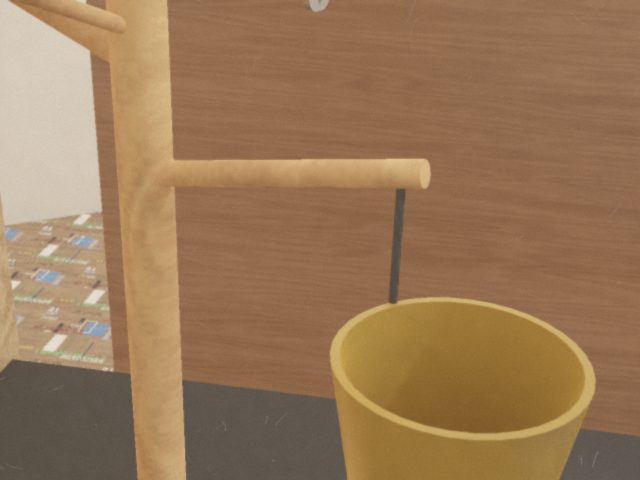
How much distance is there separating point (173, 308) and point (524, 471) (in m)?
0.17

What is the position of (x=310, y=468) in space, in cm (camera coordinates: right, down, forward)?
(-0.6, 13.9, 54.4)

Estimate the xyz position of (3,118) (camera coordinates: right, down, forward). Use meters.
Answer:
(-1.072, -0.412, 3.037)

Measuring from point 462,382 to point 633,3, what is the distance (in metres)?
0.47

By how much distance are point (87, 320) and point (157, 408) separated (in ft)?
7.52

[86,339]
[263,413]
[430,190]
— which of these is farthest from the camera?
[86,339]

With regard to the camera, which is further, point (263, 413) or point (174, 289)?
point (263, 413)

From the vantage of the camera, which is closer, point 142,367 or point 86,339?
point 142,367

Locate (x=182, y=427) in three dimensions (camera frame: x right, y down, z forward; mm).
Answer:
(-60, 82, 393)

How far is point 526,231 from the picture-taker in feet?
2.54

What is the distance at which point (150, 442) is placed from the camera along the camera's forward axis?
386 millimetres

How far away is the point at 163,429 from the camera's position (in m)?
0.38

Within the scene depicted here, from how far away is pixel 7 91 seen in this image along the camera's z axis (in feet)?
9.87

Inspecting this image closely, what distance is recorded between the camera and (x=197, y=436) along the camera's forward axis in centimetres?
57.0

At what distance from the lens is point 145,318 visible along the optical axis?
1.184ft

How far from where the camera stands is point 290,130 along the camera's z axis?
0.77m

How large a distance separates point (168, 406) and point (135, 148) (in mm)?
116

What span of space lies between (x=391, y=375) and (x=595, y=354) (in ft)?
1.78

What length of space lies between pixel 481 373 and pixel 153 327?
0.13 meters

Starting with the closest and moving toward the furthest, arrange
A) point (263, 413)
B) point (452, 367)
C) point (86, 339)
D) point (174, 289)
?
point (452, 367)
point (174, 289)
point (263, 413)
point (86, 339)

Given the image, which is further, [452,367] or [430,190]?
[430,190]

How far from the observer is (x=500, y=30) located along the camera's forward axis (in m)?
0.71

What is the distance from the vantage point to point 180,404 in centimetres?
38.7
